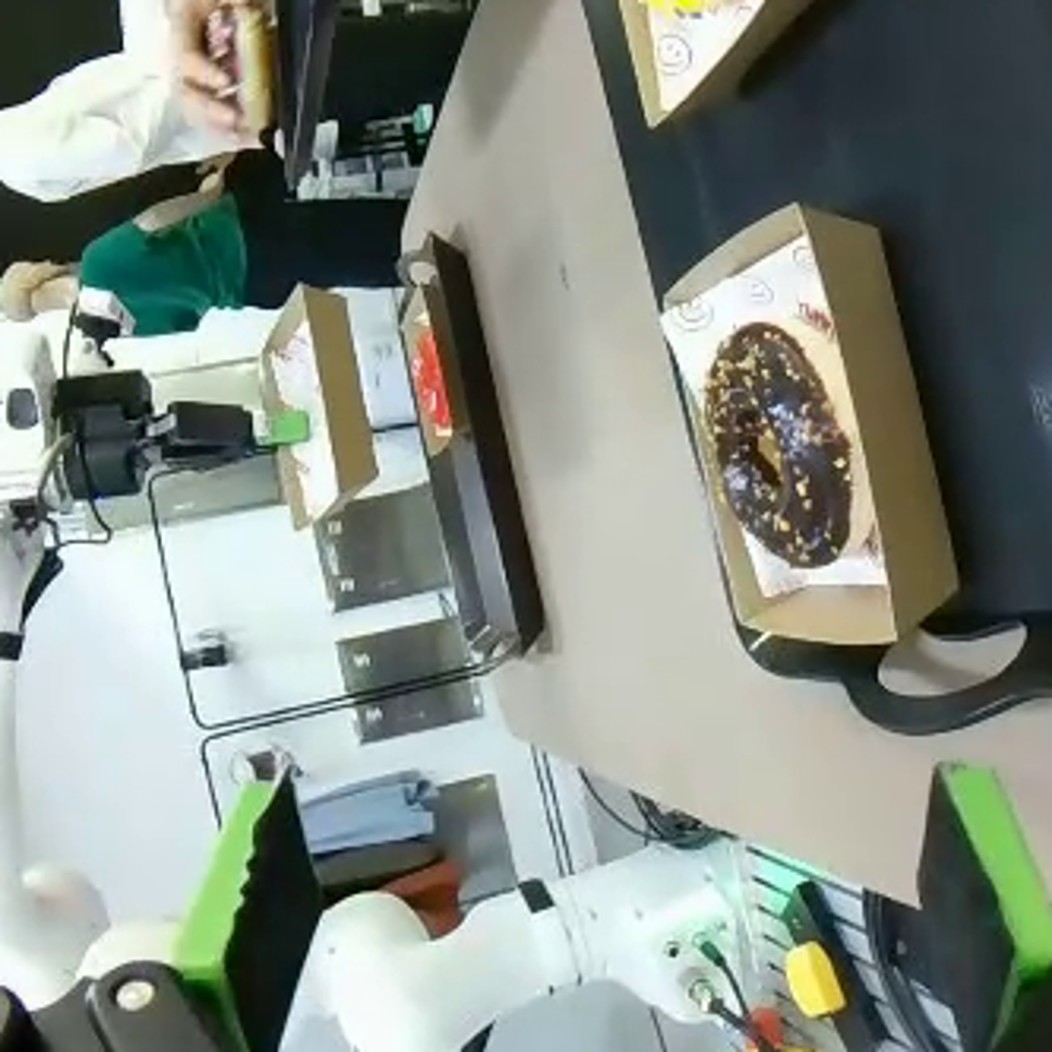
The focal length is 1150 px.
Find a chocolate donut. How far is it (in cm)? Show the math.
Pixel: (781, 440)
Edge pixels: (744, 326), (818, 568)
Apparent size = sqrt((818 - 744)^2 + (568 - 326)^2) = 253 px
True size ≈ 9.3 cm
Depth = focal length * true size / apparent size = 1150 * 9.3 / 253 = 42.3 cm
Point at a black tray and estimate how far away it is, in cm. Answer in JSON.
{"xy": [936, 108], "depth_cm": 33.1}
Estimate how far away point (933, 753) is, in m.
0.416
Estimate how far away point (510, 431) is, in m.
0.956
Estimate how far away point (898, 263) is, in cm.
36.9
